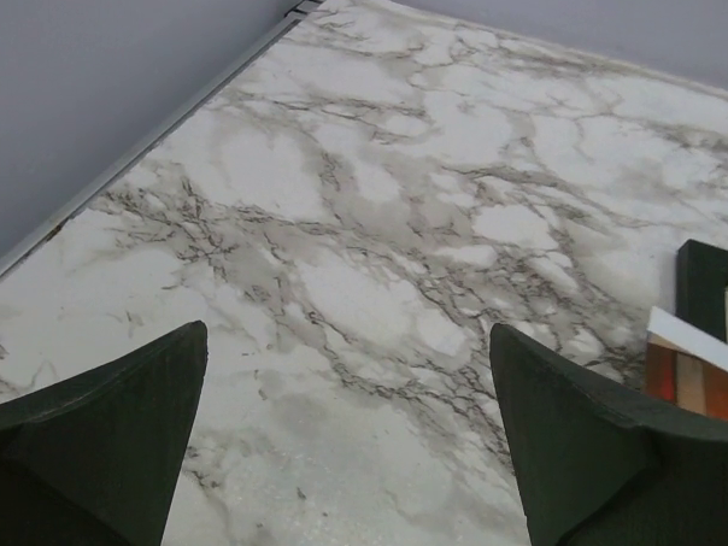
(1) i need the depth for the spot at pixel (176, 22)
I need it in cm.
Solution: 39.3 centimeters
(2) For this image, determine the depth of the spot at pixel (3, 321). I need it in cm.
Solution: 26.7 centimeters
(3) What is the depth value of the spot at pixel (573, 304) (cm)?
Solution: 29.2 centimeters
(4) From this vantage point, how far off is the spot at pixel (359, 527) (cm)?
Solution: 21.6 centimeters
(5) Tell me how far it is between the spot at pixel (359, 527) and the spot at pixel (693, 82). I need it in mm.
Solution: 494 millimeters
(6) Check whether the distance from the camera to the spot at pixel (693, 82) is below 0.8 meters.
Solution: yep
